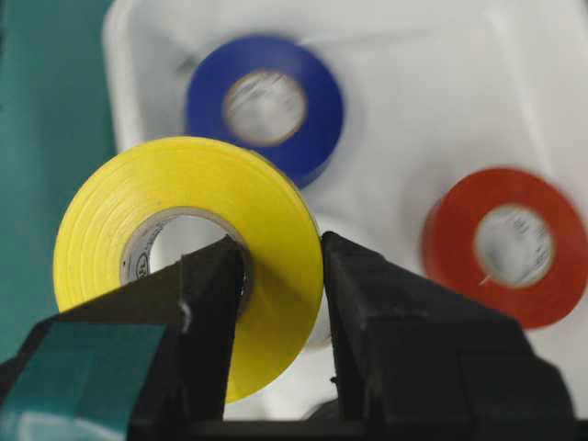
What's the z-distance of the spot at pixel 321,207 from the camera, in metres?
Roughly 0.282 m.

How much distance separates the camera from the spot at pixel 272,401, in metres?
The spot at pixel 272,401 sits about 0.258 m away.

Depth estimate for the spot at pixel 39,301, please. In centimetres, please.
Maybe 26.4 cm.

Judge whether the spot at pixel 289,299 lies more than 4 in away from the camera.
Yes.

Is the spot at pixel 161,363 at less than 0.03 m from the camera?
No.

